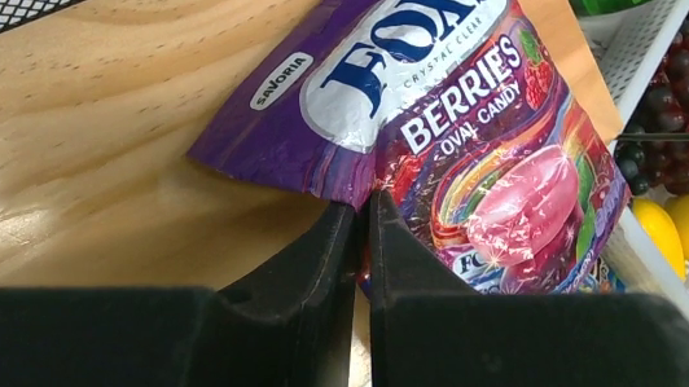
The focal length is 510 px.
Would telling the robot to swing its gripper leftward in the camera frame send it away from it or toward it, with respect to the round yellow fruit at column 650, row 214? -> away from it
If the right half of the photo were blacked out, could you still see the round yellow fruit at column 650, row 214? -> no
